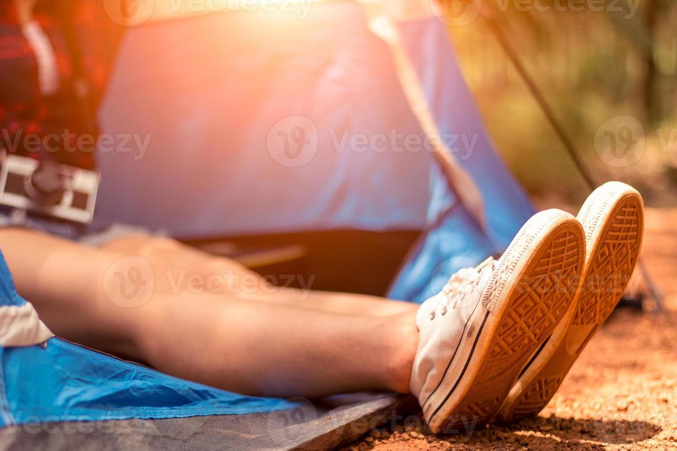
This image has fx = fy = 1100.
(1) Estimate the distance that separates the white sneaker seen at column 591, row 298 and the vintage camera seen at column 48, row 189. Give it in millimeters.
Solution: 677 millimeters
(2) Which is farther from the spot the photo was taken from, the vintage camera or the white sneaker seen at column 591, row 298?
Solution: the vintage camera
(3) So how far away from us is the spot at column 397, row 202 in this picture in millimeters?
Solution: 1631 millimeters
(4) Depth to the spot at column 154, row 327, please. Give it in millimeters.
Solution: 1172 millimeters
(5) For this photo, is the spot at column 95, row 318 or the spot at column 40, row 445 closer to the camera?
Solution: the spot at column 40, row 445
